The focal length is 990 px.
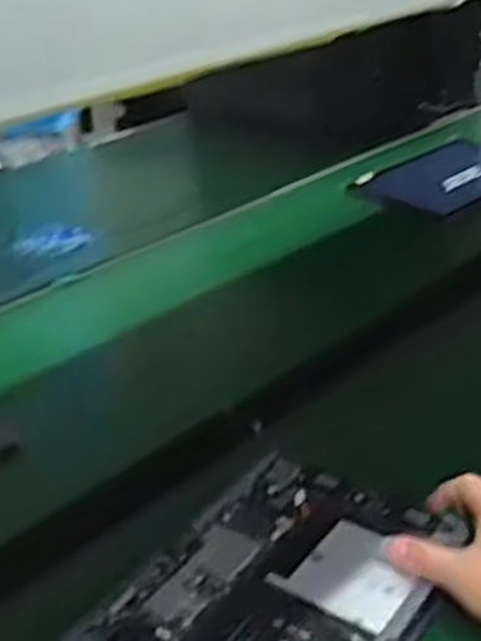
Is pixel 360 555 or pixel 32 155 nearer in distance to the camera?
pixel 360 555

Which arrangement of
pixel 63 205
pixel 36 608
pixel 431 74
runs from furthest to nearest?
pixel 63 205
pixel 431 74
pixel 36 608

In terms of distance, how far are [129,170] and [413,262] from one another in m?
0.736

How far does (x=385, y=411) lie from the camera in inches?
43.65

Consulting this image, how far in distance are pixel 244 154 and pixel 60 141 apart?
54.9 centimetres

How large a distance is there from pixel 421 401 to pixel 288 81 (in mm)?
585

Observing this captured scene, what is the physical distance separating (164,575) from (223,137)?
0.966m

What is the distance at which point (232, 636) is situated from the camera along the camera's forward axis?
2.002 feet

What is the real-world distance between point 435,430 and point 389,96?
0.552m

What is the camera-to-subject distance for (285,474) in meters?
0.727

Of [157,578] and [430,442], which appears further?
[430,442]

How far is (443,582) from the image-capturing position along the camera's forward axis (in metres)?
0.620

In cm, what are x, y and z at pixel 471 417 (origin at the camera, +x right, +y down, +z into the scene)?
(25.1, 10.5, 107.3)

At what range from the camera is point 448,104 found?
147.4 cm

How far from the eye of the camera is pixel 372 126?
1.428 meters

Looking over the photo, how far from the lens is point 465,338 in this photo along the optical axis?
1.077 m

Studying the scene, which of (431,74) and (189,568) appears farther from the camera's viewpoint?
(431,74)

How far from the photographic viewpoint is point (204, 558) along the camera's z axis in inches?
26.35

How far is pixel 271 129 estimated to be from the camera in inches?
58.77

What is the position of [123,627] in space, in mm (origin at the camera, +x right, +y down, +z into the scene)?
(-67, 180, 620)

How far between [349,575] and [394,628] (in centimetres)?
5.2

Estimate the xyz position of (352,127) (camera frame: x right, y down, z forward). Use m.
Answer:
(0.165, -0.285, 1.440)

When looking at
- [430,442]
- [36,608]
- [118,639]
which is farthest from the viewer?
[430,442]
